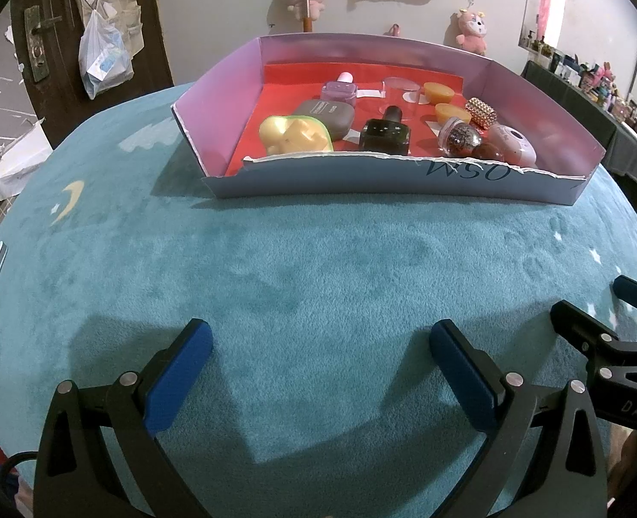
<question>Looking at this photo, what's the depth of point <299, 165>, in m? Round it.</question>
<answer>0.13 m from the camera.</answer>
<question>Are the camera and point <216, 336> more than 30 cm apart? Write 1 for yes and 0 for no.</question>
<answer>0</answer>
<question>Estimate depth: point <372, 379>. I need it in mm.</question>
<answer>Around 100 mm.</answer>
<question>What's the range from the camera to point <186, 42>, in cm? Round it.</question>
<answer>Approximately 80 cm.</answer>
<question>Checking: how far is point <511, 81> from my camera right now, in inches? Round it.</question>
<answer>Around 8 in.</answer>
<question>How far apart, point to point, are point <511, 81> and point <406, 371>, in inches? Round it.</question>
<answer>About 14 in, straight-line.</answer>
